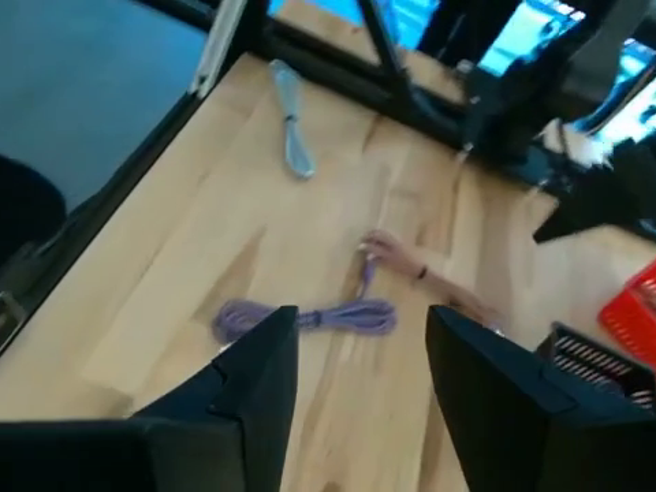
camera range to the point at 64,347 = 319 millimetres
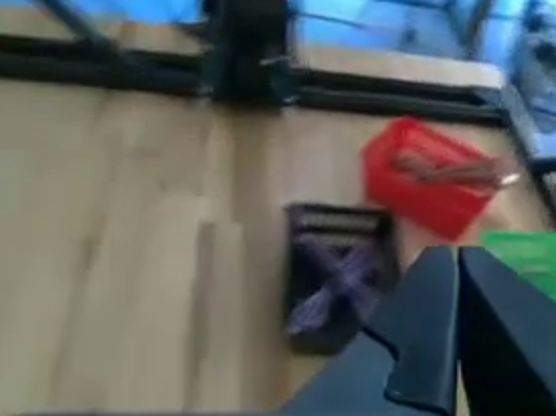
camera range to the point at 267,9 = 768 millimetres
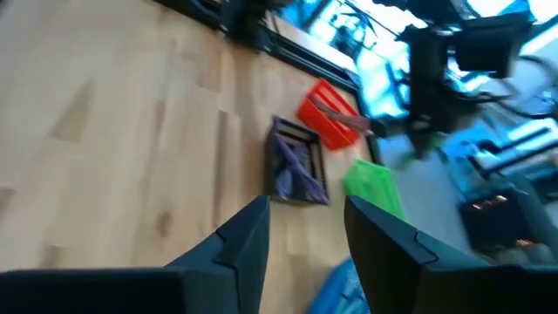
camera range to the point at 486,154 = 3421 millimetres
